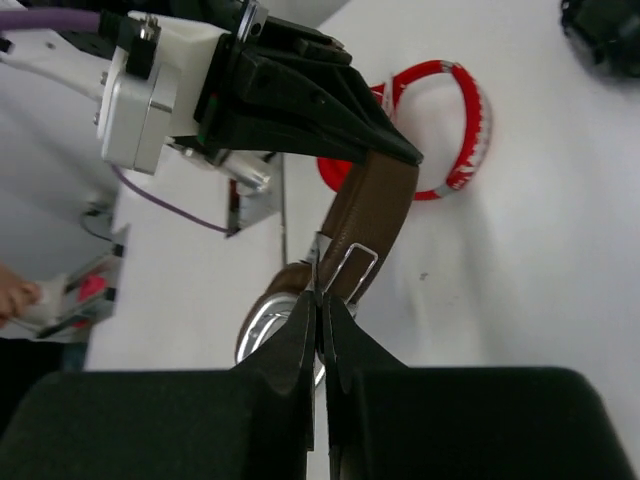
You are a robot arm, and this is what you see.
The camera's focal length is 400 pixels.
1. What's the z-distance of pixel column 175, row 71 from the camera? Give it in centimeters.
About 17.1 cm from the camera.
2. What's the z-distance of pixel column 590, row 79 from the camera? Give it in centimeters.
About 36.4 cm from the camera.
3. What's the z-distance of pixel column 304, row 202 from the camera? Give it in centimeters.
About 57.1 cm from the camera.
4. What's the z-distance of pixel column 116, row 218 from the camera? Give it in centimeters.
About 102.2 cm from the camera.
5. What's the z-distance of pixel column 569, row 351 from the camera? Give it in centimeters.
About 30.9 cm from the camera.
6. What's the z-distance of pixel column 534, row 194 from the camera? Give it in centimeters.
About 36.4 cm from the camera.
